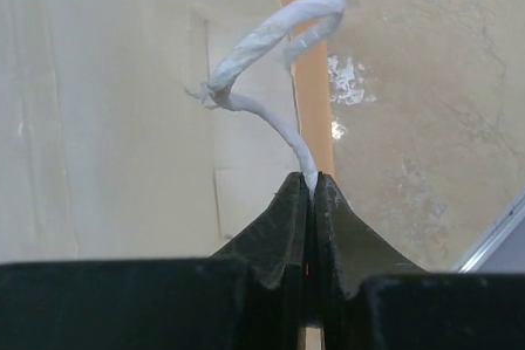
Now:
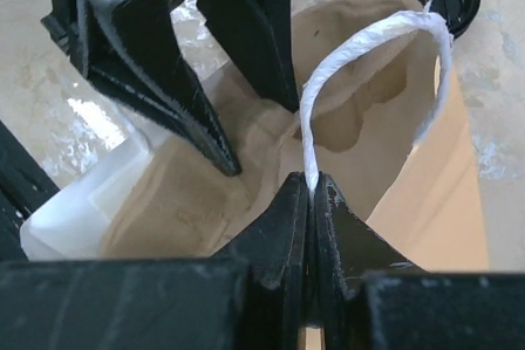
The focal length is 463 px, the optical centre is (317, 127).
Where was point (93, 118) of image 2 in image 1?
out of view
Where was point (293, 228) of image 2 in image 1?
on the gripper
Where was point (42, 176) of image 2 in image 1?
out of view
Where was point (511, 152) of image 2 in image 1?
[370, 74]
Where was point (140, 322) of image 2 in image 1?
on the gripper
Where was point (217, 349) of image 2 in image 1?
on the gripper
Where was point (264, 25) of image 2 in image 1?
moved
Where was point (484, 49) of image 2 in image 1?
out of view
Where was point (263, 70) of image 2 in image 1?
moved
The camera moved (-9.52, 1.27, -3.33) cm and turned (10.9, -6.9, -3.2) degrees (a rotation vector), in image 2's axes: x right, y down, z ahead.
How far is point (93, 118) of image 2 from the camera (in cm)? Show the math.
Match in image 1: out of view, so can't triangulate
Depth by eye ≈ 46.1 cm
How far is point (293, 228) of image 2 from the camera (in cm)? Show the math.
Match in image 1: it moves with the camera, so can't triangulate
Depth by eye ≈ 9.6 cm
